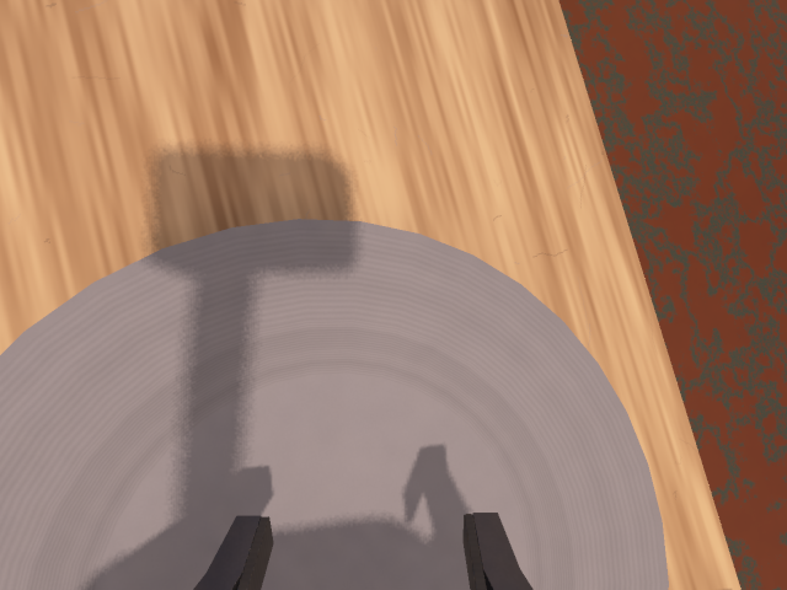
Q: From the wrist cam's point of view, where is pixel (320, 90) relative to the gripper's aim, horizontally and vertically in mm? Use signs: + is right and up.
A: [-22, 110]
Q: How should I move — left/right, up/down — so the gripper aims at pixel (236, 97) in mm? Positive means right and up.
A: [-52, 107]
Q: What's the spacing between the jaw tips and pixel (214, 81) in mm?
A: 162
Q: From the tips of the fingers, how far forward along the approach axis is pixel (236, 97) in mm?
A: 99
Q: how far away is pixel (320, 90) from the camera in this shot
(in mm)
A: 190
